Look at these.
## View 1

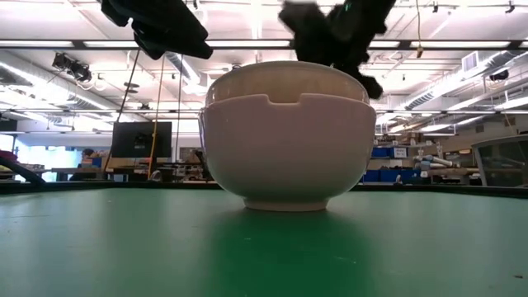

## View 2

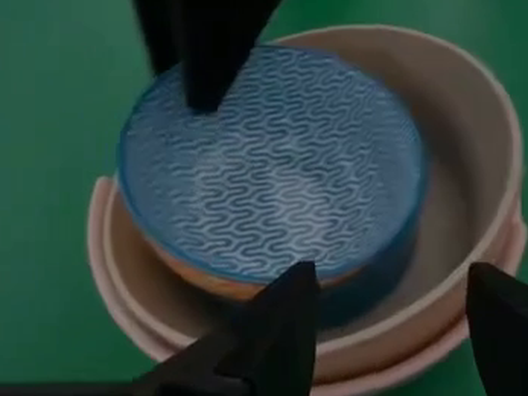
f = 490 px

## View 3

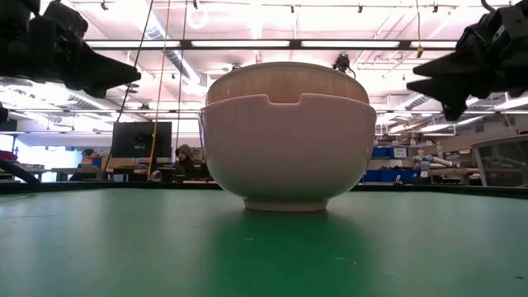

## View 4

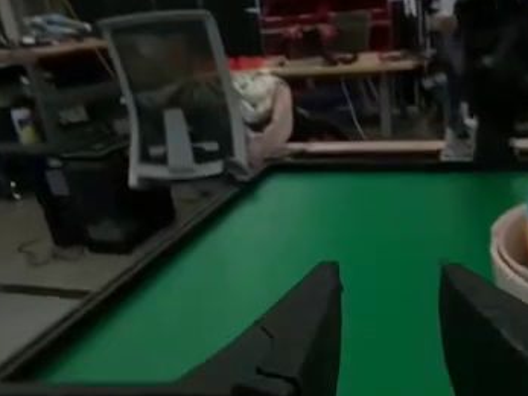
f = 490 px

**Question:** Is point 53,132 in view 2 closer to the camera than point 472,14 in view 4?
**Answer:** Yes

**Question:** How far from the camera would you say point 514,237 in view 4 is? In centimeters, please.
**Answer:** 31.1

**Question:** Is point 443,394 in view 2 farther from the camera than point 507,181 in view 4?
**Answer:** No

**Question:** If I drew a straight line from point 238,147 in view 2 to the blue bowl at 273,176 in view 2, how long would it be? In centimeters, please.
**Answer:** 2.0

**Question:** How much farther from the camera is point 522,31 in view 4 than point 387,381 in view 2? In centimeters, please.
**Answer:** 32.2

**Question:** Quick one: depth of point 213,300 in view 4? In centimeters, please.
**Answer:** 50.3

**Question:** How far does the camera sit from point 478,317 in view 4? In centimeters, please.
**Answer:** 7.5

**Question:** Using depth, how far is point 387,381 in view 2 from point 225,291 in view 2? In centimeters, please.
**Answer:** 6.3

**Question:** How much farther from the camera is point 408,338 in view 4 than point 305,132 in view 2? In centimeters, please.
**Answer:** 18.6

